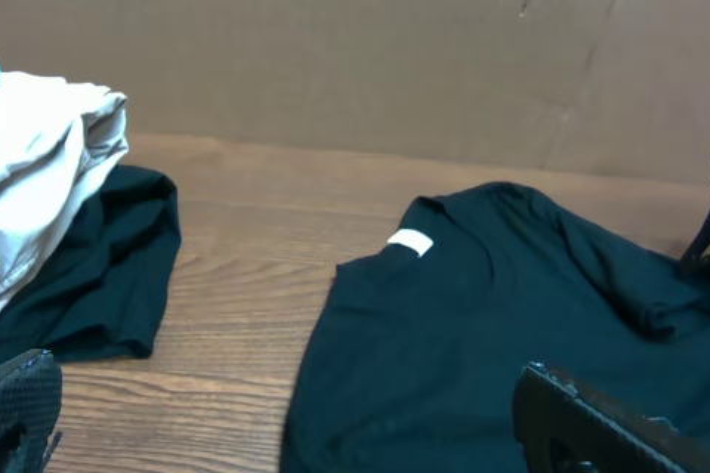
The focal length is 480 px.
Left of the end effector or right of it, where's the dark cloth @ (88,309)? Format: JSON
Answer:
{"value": "left"}
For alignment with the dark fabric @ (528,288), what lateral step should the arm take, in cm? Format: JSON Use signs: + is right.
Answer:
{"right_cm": 20.1}
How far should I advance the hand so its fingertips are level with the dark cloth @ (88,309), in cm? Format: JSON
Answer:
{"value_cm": 17.4}
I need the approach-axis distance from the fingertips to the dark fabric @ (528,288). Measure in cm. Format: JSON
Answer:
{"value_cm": 26.5}
